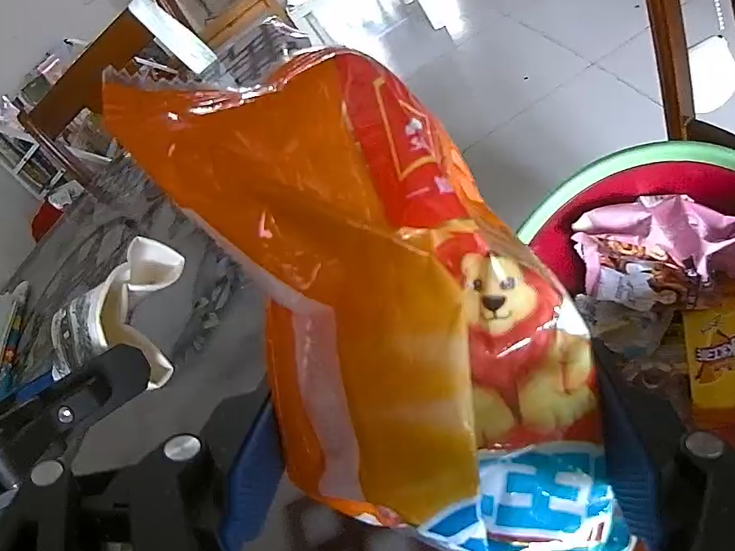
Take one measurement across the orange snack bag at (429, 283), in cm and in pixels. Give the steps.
Physical span ≈ 5.6 cm
Opposite edges: (268, 368), (516, 238)
Span in the image = √((516 − 268)² + (368 − 238)²) = 280 px
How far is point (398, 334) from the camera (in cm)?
8.2
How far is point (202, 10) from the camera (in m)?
2.851
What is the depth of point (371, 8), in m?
2.543
